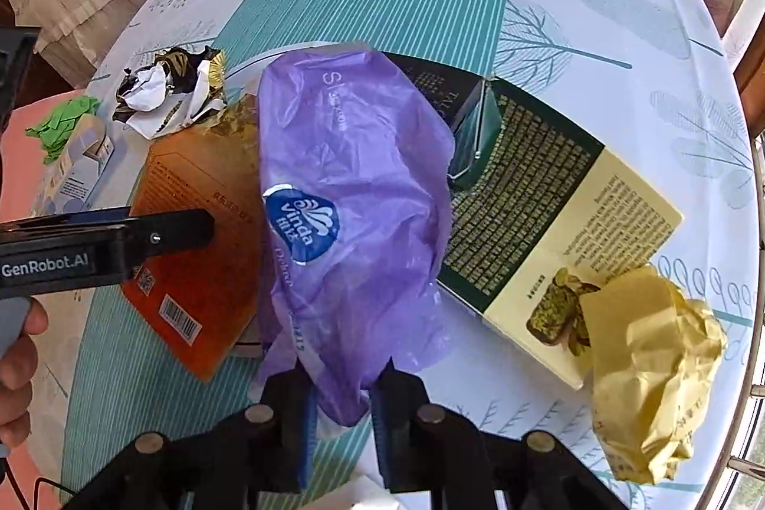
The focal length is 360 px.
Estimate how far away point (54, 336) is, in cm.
24.6
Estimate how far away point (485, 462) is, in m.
0.061
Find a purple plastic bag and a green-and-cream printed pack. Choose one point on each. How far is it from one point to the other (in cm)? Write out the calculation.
Purple plastic bag: pixel (347, 209), depth ≈ 10.3 cm
Green-and-cream printed pack: pixel (547, 196), depth ≈ 11.9 cm
Difference across the image ≈ 7.6 cm
Depth difference = 11.9 - 10.3 = 1.6 cm
Straight-line distance = sqrt(difference across the image^2 + depth difference^2) = sqrt(7.6^2 + 1.6^2) = 7.8 cm
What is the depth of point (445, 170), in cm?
11.3
